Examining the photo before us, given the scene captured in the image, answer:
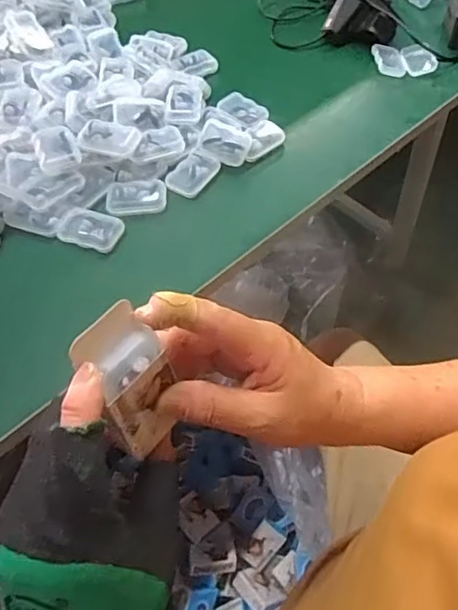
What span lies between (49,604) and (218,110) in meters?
0.482

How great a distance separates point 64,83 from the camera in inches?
23.78

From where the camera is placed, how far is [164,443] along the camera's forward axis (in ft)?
1.107

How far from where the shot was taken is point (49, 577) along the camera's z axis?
0.280 m

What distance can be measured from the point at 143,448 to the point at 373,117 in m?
0.479

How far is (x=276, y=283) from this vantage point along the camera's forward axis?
1175 millimetres

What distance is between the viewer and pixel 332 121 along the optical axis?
630 millimetres

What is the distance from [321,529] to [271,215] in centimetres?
39.4

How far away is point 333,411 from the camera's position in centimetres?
34.5

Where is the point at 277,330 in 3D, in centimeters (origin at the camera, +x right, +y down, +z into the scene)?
(3.2, 1.3, 34.1)

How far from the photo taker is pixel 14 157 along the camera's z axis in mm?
544

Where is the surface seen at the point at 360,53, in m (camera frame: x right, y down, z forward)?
(0.174, -0.329, 0.681)

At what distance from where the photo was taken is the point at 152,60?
63.6 centimetres

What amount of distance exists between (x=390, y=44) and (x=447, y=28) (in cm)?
8.6

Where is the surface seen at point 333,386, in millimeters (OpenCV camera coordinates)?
(67, 49, 347)

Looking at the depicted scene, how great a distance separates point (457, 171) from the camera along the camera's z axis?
1462 mm
